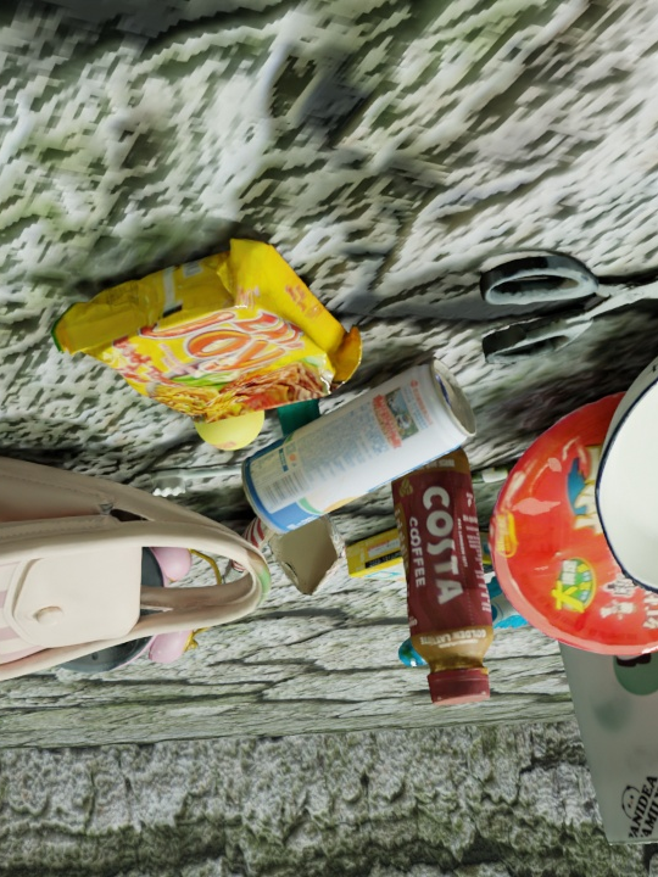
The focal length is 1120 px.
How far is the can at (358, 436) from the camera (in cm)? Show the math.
Edge pixels: (248, 501), (463, 394)
Actual span ≈ 14.1 cm
Apparent span = √((463 − 248)² + (501 − 394)²) = 240 px
Distance = focal length × actual span / apparent span = 1120 × 14.1 / 240 = 65.8 cm
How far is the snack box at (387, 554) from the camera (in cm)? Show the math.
Edge pixels: (344, 556), (490, 545)
Actual span ≈ 13.6 cm
Apparent span = √((490 − 344)² + (556 − 545)²) = 146 px
Distance = focal length × actual span / apparent span = 1120 × 13.6 / 146 = 104.3 cm
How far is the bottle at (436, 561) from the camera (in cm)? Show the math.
Edge pixels: (433, 461), (461, 703)
Actual span ≈ 16.9 cm
Apparent span = √((461 − 433)² + (703 − 461)²) = 244 px
Distance = focal length × actual span / apparent span = 1120 × 16.9 / 244 = 77.6 cm
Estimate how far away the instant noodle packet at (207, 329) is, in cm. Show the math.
Edge pixels: (54, 329), (361, 354)
Actual span ≈ 14.9 cm
Apparent span = √((361 − 54)² + (354 − 329)²) = 308 px
Distance = focal length × actual span / apparent span = 1120 × 14.9 / 308 = 54.2 cm
